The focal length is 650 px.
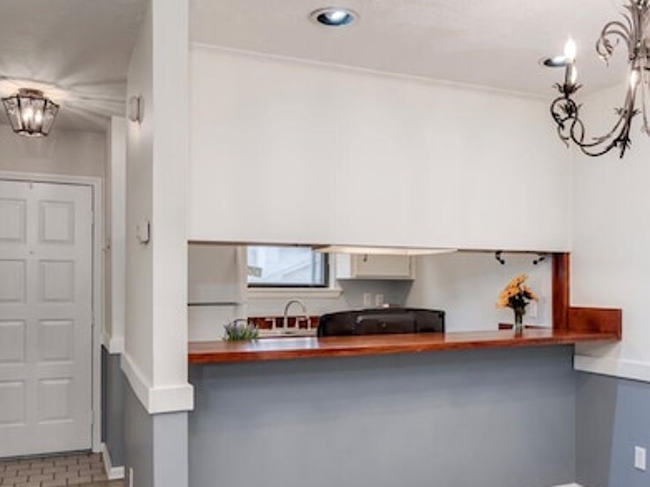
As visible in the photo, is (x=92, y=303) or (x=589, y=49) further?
(x=92, y=303)

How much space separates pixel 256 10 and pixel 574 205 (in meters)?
2.19

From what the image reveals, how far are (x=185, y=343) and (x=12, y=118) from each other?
228cm

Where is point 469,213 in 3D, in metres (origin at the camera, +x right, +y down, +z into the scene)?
(0.81, -0.17, 3.55)

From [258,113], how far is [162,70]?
2.25ft

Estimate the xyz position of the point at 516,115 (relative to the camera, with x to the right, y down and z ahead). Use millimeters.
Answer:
(1108, -738, 3694)

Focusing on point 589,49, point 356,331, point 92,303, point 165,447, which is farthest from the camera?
point 92,303

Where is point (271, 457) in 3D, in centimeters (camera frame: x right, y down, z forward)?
(-25, 104, 309)

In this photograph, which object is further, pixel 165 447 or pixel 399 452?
pixel 399 452

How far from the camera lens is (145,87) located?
2.75m

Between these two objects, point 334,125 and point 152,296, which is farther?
point 334,125

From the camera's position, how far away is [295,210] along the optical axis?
3171mm

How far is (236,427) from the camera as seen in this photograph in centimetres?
304

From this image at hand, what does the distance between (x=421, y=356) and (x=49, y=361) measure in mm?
3014

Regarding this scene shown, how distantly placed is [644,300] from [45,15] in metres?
3.13

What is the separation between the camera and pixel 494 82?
3.52 meters

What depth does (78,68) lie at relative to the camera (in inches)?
139

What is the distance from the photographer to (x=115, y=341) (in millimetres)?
4367

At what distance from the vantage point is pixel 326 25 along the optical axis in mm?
2820

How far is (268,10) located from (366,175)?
3.17 ft

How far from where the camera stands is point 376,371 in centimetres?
331

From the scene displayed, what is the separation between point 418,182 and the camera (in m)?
3.43

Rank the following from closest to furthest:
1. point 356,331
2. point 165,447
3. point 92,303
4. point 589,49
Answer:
point 165,447
point 589,49
point 356,331
point 92,303
